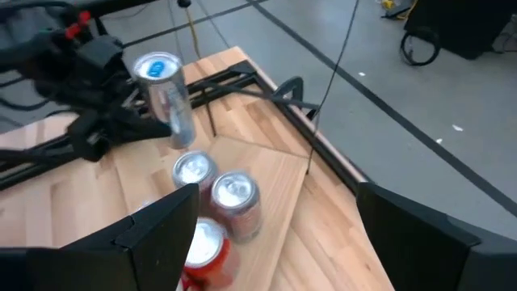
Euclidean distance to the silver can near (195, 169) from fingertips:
10in
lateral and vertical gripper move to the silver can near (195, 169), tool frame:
4in to the left, then 4in down
